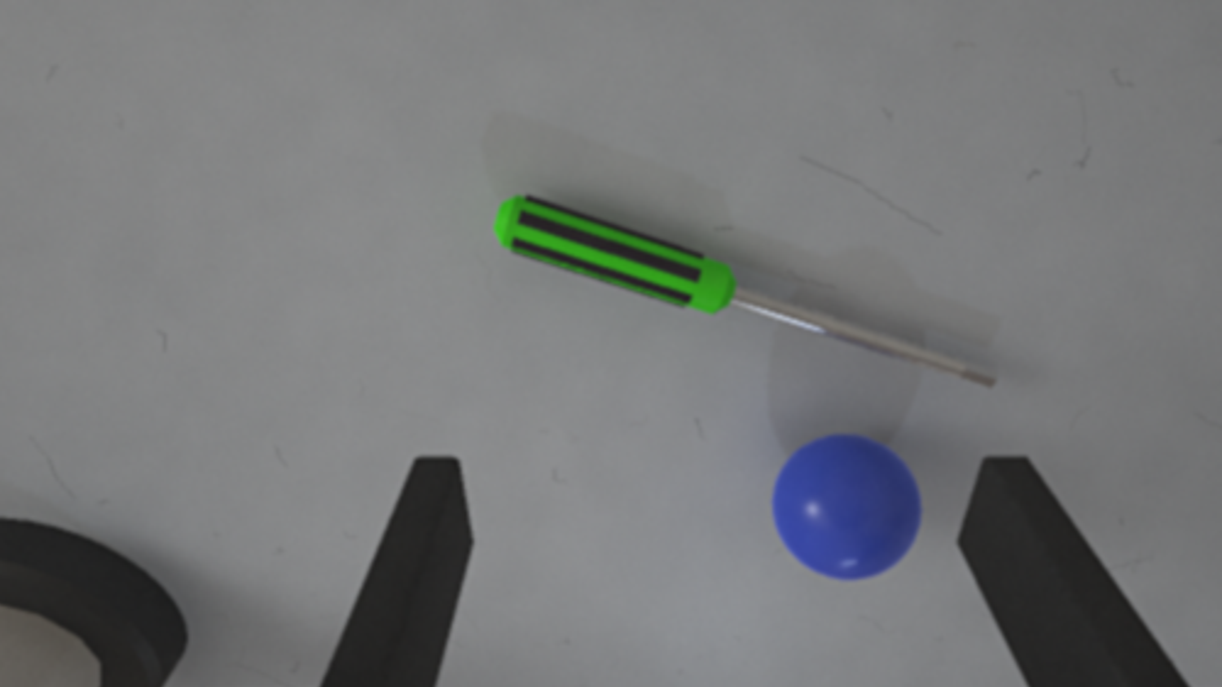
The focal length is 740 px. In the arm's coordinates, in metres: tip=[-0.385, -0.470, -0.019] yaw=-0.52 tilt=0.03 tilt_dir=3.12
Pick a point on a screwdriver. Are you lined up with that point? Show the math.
Screwdriver: at (687, 277)
Going straight down, the gripper lands at: (700, 307)
Error right in the image ≈ -0.003 m
Error up in the image ≈ 0.014 m
Image right, in the arm's axes = (cos(yaw), sin(yaw)) = (cos(-0.52), sin(-0.52)) = (0.868, -0.497)
Image up, in the arm's axes = (-sin(yaw), cos(yaw)) = (0.497, 0.868)
Move = error right * image right + error up * image up = -0.003 * (0.868, -0.497) + 0.014 * (0.497, 0.868) = (0.004, 0.014) m
Target = tip + move = (-0.385, -0.470) + (0.004, 0.014) = (-0.381, -0.456) m
Distance to move = sqrt(0.004^2 + 0.014^2) = 0.015 m
Lined up (within 0.02 m)? 0.015 < 0.02, so yes
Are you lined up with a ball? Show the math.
Ball: at (846, 507)
Going straight down, the gripper lands at: (700, 307)
Error right in the image ≈ 0.037 m
Error up in the image ≈ -0.038 m
Image right, in the arm's axes = (cos(yaw), sin(yaw)) = (cos(-0.52), sin(-0.52)) = (0.868, -0.497)
Image up, in the arm's axes = (-sin(yaw), cos(yaw)) = (0.497, 0.868)
Move = error right * image right + error up * image up = 0.037 * (0.868, -0.497) + (-0.038) * (0.497, 0.868) = (0.013, -0.051) m
Target = tip + move = (-0.385, -0.470) + (0.013, -0.051) = (-0.372, -0.521) m
Distance to move = sqrt(0.013^2 + (-0.051)^2) = 0.053 m
Lined up (within 0.02 m)? 0.053 >= 0.02, so no
